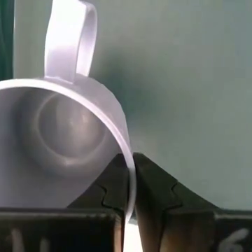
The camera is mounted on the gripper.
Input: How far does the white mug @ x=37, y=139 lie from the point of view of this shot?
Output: Its depth is about 141 mm.
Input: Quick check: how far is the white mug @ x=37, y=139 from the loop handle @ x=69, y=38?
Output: About 75 mm.
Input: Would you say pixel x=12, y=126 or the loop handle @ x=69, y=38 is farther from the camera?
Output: Pixel x=12, y=126 is farther.
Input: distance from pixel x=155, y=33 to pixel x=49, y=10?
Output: 95 mm or so.
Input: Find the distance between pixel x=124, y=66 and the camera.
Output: Close to 204 mm.
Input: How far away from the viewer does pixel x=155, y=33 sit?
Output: Approximately 198 mm.
